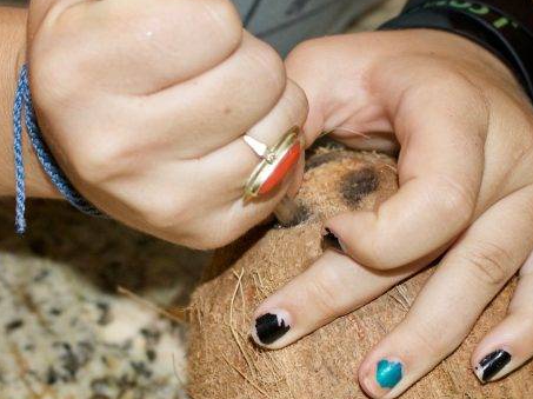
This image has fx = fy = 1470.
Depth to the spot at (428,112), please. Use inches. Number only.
16.4

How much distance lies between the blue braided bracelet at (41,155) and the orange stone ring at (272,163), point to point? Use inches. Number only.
2.8

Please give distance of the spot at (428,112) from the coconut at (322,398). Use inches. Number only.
3.4

